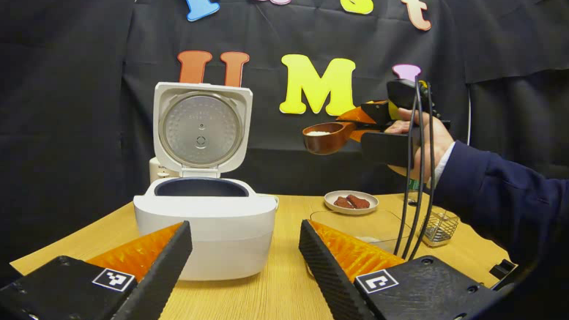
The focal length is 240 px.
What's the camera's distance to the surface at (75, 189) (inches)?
Maybe 24.6 in.

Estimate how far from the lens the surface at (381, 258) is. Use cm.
Roughly 10.4 cm from the viewpoint.

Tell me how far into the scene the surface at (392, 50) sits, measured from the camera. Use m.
The surface at (392, 50) sits about 0.894 m away.

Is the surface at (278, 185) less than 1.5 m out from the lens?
yes

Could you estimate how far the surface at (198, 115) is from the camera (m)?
That's 0.496 m.

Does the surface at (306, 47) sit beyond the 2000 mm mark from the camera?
no

